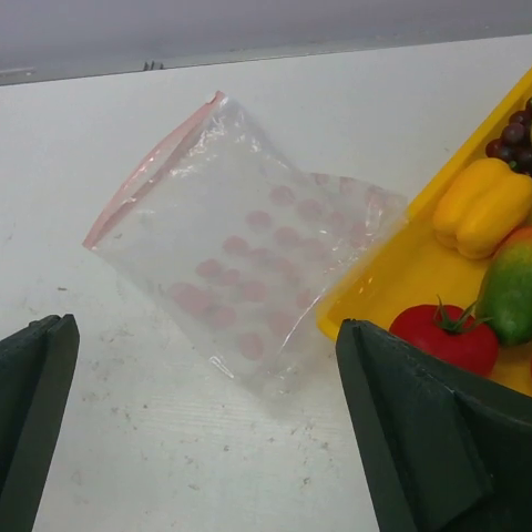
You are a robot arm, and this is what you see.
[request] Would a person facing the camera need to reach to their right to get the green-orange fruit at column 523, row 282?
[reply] no
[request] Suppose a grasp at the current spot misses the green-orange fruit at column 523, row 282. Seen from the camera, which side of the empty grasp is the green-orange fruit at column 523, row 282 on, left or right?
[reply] right
